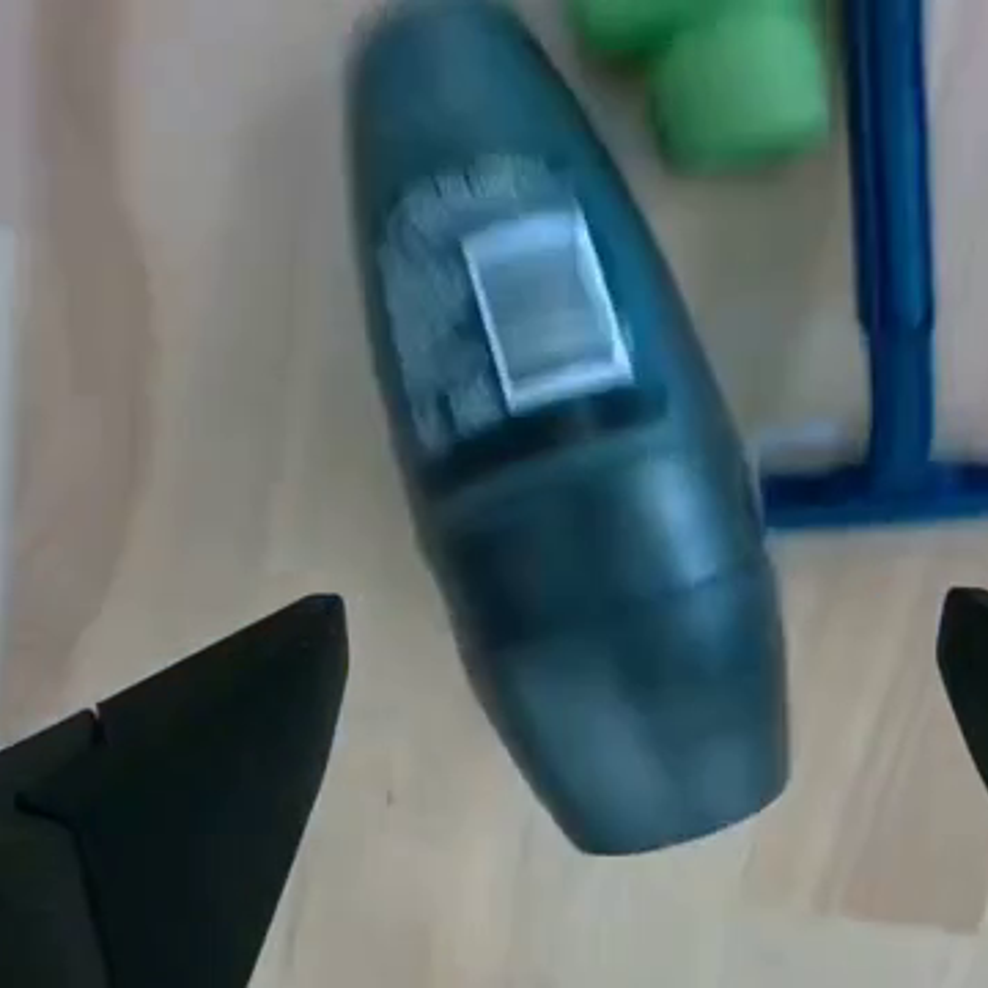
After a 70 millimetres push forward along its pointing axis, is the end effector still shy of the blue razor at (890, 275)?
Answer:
Nope
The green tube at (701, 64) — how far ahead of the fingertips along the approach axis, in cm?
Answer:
Approximately 3.3 centimetres
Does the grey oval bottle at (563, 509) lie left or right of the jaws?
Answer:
Left
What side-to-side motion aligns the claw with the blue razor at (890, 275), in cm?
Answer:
3.4 centimetres right
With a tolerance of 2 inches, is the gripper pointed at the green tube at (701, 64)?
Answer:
Nope
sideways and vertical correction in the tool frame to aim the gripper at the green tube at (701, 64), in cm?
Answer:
0.5 centimetres right / 6.7 centimetres up
